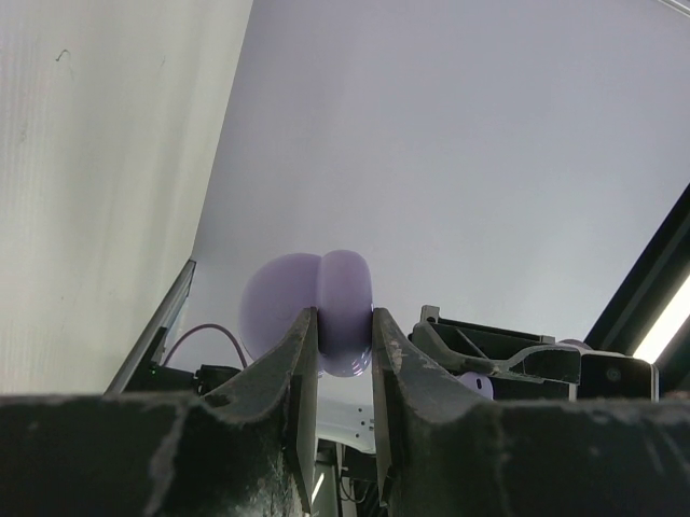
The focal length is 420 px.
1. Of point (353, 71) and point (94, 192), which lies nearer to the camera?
point (94, 192)
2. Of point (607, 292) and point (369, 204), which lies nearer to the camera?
point (369, 204)
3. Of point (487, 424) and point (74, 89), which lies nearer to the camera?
point (487, 424)
